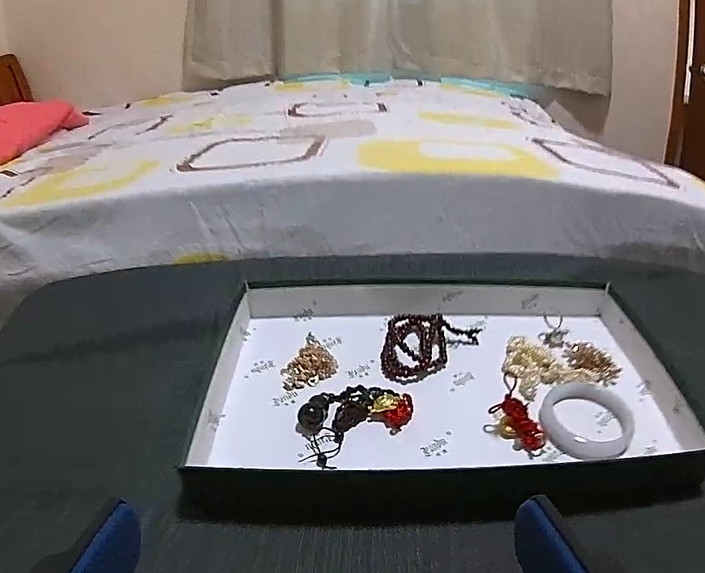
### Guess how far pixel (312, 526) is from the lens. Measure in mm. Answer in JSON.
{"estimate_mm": 245}

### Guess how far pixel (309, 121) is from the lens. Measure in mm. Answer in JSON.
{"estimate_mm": 973}

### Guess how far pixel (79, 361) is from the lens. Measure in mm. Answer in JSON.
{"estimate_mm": 388}

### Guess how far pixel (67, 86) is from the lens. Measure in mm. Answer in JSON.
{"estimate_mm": 1817}

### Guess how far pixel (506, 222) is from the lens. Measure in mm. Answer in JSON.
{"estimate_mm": 577}

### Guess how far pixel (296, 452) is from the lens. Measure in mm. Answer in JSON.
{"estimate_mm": 292}

